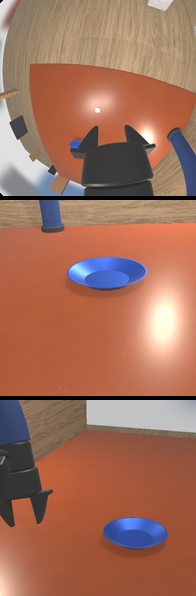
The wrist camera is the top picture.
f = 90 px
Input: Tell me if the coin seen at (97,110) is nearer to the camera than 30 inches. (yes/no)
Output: Yes
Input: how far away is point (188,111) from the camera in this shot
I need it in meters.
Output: Approximately 0.257 meters
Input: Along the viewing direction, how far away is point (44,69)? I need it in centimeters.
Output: Approximately 38.1 centimeters
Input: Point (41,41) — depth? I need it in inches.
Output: Approximately 45.0 inches
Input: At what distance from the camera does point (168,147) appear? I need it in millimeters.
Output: Approximately 336 millimeters
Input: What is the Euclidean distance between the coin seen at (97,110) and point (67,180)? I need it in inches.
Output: Approximately 96.1 inches
